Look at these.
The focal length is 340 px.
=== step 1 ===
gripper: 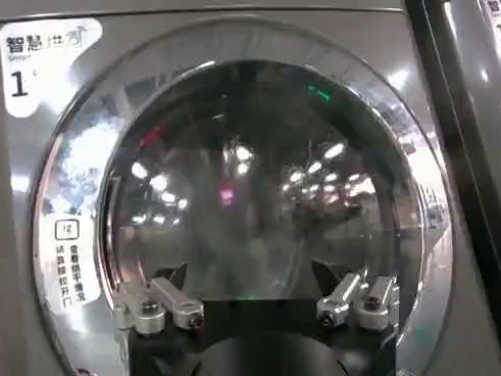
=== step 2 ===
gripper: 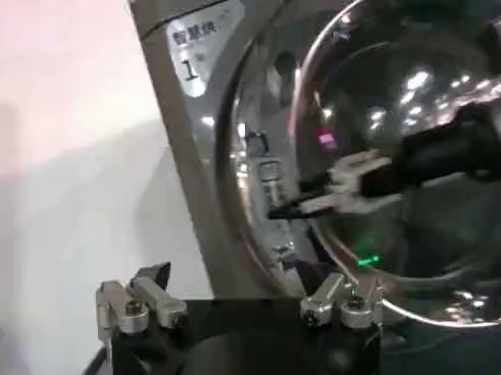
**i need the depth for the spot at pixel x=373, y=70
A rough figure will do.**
528 millimetres

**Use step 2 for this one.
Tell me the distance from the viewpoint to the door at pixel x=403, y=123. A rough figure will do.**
525 millimetres

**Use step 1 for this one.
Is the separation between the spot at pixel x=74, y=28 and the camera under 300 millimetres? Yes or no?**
no

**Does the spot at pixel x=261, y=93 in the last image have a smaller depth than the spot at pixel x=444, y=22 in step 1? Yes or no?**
yes

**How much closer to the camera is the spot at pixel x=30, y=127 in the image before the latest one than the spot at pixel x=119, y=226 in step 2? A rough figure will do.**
117 millimetres

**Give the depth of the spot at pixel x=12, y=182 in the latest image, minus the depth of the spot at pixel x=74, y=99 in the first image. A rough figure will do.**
100 millimetres

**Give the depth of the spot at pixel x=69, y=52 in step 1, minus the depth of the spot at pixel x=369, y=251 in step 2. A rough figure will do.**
-76 millimetres

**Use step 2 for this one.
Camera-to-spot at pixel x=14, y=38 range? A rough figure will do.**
515 millimetres

